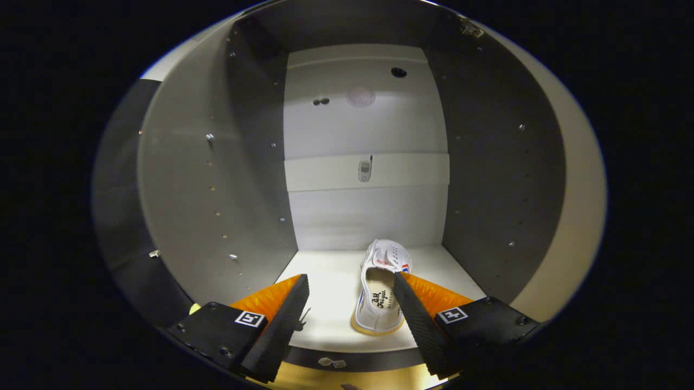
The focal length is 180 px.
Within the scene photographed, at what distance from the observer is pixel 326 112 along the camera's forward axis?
320 millimetres

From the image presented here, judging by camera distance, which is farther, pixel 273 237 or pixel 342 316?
pixel 273 237

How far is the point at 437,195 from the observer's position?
354 millimetres

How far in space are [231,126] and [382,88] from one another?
0.30 metres

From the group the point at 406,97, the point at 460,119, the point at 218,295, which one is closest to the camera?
the point at 218,295

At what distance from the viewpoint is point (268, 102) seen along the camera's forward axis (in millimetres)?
251

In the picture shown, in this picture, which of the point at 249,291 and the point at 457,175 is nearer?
the point at 249,291

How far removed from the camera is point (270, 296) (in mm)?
96

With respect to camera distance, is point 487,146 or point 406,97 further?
point 406,97

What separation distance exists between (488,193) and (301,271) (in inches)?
14.38

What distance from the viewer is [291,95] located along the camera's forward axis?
12.21 inches

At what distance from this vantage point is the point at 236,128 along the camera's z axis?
0.18 metres

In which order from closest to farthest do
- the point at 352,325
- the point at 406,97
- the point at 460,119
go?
the point at 352,325 < the point at 460,119 < the point at 406,97

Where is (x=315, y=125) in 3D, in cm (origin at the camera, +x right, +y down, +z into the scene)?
(-7.4, -18.1, 32.9)

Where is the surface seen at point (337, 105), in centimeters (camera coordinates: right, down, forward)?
(-2.9, -22.7, 31.5)

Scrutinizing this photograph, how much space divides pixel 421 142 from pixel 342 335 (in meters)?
0.40

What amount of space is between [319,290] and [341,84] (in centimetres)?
45.8

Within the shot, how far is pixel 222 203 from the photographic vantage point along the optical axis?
0.17 metres

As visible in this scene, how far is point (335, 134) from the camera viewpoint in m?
0.33

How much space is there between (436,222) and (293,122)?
407 millimetres

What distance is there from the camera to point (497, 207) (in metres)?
0.19

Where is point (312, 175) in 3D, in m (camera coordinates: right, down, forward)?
(-0.081, -0.062, 0.358)

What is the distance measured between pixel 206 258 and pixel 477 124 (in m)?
0.41
